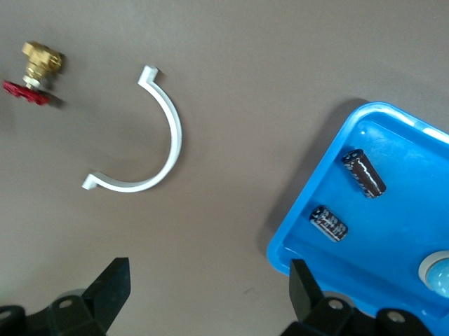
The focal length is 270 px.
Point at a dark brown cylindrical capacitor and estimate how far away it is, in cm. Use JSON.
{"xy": [356, 161], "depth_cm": 33.5}
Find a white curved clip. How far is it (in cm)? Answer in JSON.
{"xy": [97, 178], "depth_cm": 38.5}
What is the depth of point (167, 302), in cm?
46.8
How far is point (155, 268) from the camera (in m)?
0.45
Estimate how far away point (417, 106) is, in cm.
33.9
